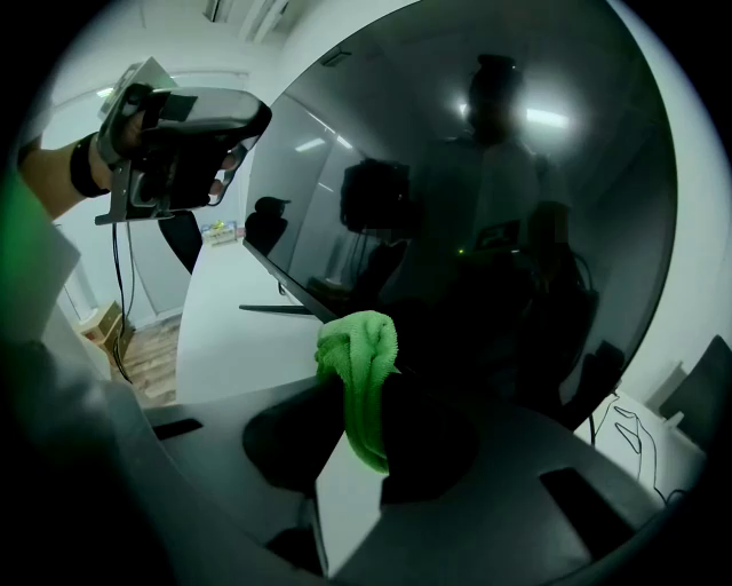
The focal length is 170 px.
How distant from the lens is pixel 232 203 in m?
1.361

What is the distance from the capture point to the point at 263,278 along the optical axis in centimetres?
49.5

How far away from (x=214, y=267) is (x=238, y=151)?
0.652m

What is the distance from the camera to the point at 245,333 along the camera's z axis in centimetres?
31.3

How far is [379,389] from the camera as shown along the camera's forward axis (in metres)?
0.087

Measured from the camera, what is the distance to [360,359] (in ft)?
0.300

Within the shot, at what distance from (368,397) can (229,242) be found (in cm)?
113.6

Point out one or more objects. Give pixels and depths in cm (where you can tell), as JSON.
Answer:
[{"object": "glossy screen", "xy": [480, 228]}, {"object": "cloth", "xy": [360, 367], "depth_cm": 9.0}]

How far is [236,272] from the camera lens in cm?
51.2

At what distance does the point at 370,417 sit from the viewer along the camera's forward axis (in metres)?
0.083

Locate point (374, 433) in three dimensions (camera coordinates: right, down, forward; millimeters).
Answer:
(5, 82, 81)

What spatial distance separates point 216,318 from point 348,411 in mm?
406

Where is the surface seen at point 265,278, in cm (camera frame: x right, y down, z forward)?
(-31.2, -3.4, 49.7)

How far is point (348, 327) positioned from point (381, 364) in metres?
0.029

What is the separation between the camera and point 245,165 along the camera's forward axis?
50.21 inches
